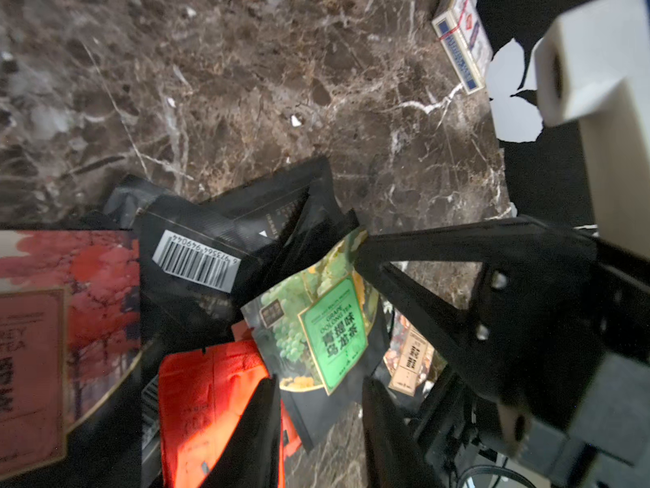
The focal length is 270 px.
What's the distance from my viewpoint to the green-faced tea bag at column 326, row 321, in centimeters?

14.0 centimeters

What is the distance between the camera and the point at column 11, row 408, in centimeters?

8.3 centimeters

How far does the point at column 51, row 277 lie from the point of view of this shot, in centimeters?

9.2 centimeters

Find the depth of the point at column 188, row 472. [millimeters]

110 millimeters

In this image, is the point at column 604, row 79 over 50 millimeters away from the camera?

Yep

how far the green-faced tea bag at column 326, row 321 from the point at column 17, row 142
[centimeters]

13.5 centimeters

